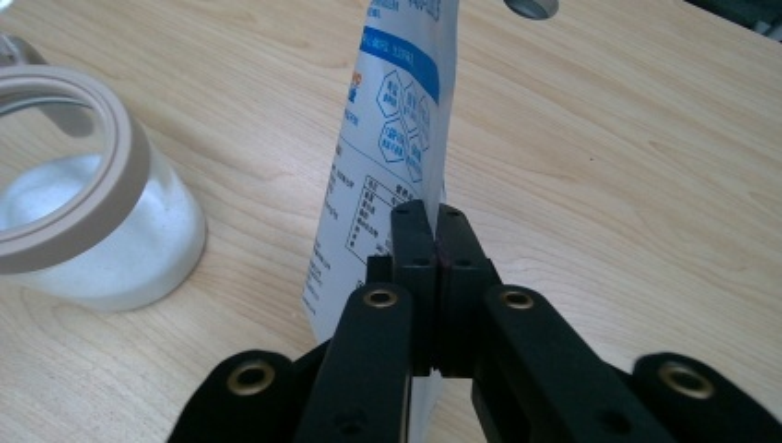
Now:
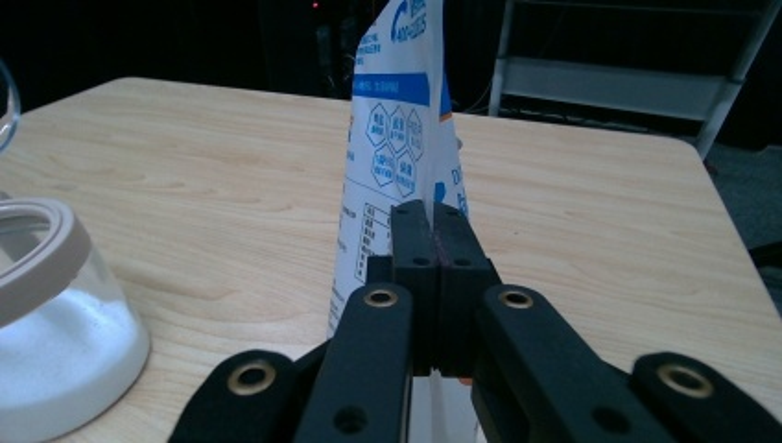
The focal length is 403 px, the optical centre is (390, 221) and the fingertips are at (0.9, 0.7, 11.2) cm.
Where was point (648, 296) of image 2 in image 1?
[697, 265]
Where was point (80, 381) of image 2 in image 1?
[152, 273]
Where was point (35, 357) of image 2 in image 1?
[112, 248]
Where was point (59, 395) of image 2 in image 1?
[137, 284]
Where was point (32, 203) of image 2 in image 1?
[77, 85]
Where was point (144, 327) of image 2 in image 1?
[199, 207]
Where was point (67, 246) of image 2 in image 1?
[126, 178]
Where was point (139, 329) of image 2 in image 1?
[197, 216]
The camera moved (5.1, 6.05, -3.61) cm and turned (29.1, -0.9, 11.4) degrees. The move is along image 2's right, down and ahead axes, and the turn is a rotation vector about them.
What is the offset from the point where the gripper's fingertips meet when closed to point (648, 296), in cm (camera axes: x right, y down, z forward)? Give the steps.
Same point in image 1: (697, 265)
Lens distortion: small
With the camera's turn undone = (697, 265) rotated by (-29.1, 0.9, -11.4) degrees = (785, 424)
Parallax in x = 785 − 648 = 137 px
Pixels from centre = 785 − 390 = 395 px
Depth = (focal length × move right − pixels from centre × move ahead) ÷ parallax = (403 × 5.1 − 395 × (-3.61)) ÷ 137 = (2055.3 − (-1425.95)) ÷ 137 = 3481.25 ÷ 137 = 25.4 cm
Right of the camera ≈ 16.4 cm
Down from the camera ≈ 4.8 cm
From the fingertips = (right, down, depth) − fingertips = (16.4, 4.8, 25.4) − (0.9, 0.7, 11.2) = (15.5, 4.1, 14.2) cm
Between the fingers? no
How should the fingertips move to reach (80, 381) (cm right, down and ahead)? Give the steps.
Same point in image 1: (152, 273)
Lens distortion: small
With the camera's turn undone = (152, 273) rotated by (-29.1, 0.9, -11.4) degrees = (140, 581)
Parallax in y = 581 − 381 = 200 px
Pixels from centre = 581 − 221 = 360 px
Depth = (focal length × move down − pixels from centre × move ahead) ÷ parallax = (403 × 6.05 − 360 × (-3.61)) ÷ 200 = (2438.15 − (-1299.6)) ÷ 200 = 3737.75 ÷ 200 = 18.7 cm
Right of the camera ≈ -14.6 cm
Down from the camera ≈ 7.5 cm
From the fingertips = (right, down, depth) − fingertips = (-14.6, 7.5, 18.7) − (0.9, 0.7, 11.2) = (-15.5, 6.8, 7.5) cm
Between the fingers? no
